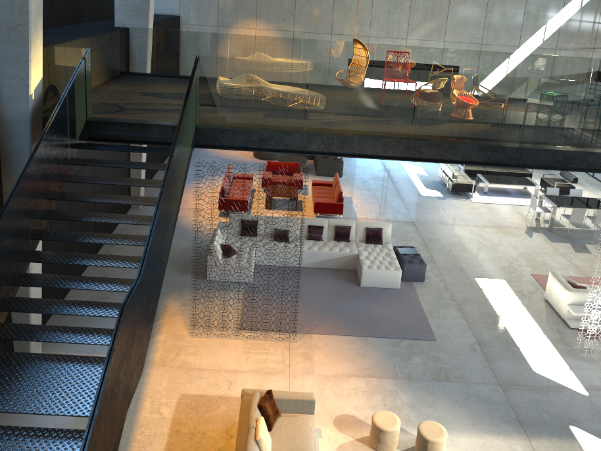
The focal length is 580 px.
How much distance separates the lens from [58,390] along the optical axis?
6.19 m

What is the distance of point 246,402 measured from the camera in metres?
8.24

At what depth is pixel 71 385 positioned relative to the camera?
247 inches

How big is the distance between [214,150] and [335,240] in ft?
30.9

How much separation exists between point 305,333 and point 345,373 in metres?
1.25

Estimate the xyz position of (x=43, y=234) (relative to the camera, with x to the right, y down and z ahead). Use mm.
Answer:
(-3388, 112, 7658)

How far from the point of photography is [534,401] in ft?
31.8

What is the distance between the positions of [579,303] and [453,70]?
1570cm

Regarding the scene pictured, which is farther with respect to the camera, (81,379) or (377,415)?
(377,415)

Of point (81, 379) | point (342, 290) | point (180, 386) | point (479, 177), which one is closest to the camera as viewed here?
point (81, 379)

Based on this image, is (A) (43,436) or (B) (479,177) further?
(B) (479,177)

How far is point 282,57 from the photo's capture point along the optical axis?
27595mm

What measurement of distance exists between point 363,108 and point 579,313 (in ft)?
21.4

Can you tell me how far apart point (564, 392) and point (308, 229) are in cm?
615

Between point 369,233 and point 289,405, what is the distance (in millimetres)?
6010

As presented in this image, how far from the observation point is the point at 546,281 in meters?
13.5

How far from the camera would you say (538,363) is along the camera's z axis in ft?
34.8

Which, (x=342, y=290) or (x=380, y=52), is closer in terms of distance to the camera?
(x=342, y=290)

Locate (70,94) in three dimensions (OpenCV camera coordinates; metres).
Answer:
(-3.35, -1.90, 8.18)

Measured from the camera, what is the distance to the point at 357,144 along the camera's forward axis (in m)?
9.31

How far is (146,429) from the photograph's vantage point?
8.49 metres

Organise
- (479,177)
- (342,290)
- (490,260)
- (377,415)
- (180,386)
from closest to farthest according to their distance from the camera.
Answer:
(377,415) → (180,386) → (342,290) → (490,260) → (479,177)

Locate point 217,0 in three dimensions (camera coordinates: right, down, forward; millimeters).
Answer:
(-3001, -8150, 20077)
